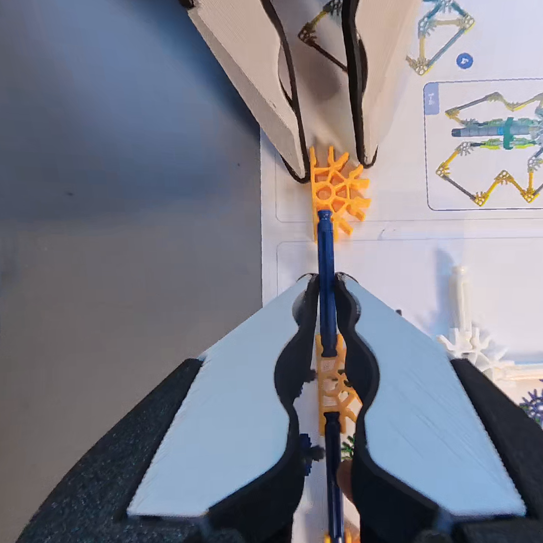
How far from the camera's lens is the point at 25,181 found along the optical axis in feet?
0.613

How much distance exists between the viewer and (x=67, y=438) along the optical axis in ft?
0.540

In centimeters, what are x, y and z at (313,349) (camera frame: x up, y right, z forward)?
(-3.2, 1.9, 15.5)

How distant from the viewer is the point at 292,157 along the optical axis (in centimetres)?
15.9

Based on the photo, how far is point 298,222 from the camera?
0.169m

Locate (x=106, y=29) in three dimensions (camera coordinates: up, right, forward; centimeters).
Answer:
(9.7, -6.4, 19.5)

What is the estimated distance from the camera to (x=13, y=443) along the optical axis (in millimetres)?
167

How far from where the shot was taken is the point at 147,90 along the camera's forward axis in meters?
0.188

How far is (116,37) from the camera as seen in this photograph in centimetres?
19.4

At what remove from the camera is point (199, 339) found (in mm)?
165

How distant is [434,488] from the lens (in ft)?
0.193

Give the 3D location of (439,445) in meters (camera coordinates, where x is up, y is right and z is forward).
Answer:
(-0.032, 0.032, 0.066)
